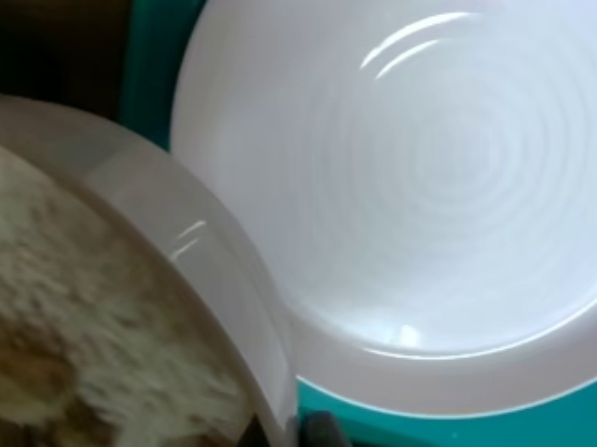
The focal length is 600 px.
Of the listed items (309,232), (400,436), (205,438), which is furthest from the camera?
(400,436)

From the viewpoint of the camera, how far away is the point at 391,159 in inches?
7.98

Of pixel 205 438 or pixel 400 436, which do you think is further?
pixel 400 436

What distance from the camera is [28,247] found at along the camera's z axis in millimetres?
98

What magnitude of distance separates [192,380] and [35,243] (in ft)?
0.11

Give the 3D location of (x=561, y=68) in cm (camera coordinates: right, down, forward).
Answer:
(8.5, -5.0, 19.1)

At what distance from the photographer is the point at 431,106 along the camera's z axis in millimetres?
196

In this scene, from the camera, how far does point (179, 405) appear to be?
101 millimetres

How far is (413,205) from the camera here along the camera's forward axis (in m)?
0.21

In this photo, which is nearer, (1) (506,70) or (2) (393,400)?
(1) (506,70)

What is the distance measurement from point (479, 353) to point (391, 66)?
0.365 feet

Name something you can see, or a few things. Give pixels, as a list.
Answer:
- white bowl (148, 208)

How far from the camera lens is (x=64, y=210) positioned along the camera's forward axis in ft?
0.31

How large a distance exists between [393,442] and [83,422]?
16.9cm

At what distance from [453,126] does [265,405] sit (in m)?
0.14

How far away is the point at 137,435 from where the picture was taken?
0.10 m

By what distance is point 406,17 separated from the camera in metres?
0.19

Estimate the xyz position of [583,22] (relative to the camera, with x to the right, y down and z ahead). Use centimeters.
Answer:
(8.9, -6.3, 18.6)
